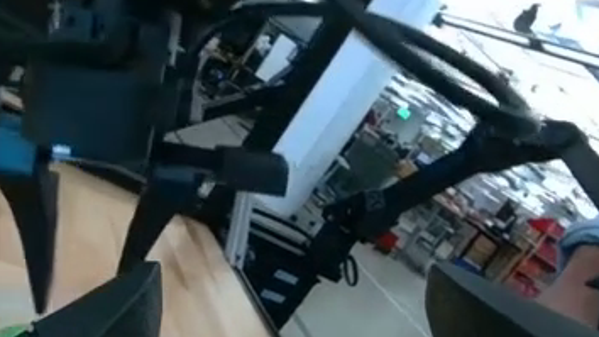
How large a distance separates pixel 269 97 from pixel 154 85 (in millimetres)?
566

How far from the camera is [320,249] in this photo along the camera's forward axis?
103.4 centimetres

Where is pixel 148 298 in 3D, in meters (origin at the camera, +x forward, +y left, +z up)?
(0.089, 0.025, -0.022)

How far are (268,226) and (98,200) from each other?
382mm

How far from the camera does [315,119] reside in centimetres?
379.6

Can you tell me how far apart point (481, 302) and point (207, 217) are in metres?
0.75

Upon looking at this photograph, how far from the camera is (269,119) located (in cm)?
79.7

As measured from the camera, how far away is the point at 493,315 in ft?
0.28

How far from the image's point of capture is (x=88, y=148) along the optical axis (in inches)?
8.17

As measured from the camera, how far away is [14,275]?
0.42 meters

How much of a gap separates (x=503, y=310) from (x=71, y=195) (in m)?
0.62

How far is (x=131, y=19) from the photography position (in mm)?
212

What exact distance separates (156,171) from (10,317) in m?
0.18

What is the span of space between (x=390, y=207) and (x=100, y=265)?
22.42 inches

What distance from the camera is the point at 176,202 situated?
0.918 feet

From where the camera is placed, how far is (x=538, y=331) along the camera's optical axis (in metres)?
0.08

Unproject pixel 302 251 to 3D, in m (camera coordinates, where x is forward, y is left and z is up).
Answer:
(1.021, -0.003, -0.155)

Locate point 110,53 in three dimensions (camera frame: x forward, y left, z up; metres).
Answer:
(0.210, 0.074, 0.045)
